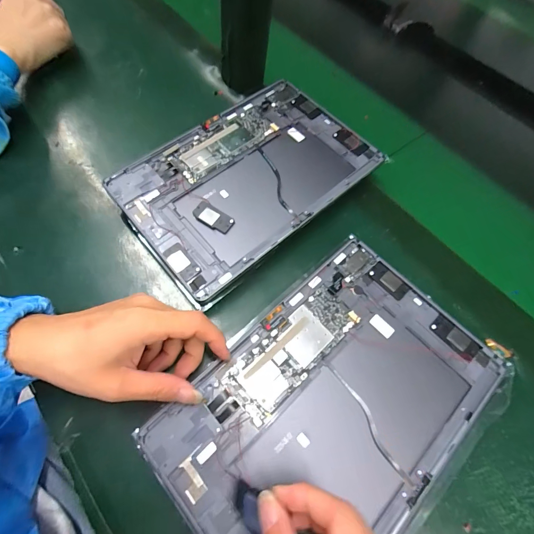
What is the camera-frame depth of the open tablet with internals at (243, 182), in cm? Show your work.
Edges: (151, 254), (324, 109)
Real size parallel to the image plane ≈ 24.3 cm
Size in pixels = √((324 − 151)² + (254 − 109)²) = 226 px
Focal length ≈ 320 px
Depth = focal length × real size ÷ size in pixels = 320 × 24.3 ÷ 226 = 34.4 cm
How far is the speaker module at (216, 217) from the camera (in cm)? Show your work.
Edges: (195, 207), (230, 229)
Real size parallel to the image plane ≈ 4.0 cm
Size in pixels = √((230 − 195)² + (229 − 207)²) = 41 px
Depth = focal length × real size ÷ size in pixels = 320 × 4.0 ÷ 41 = 31.2 cm
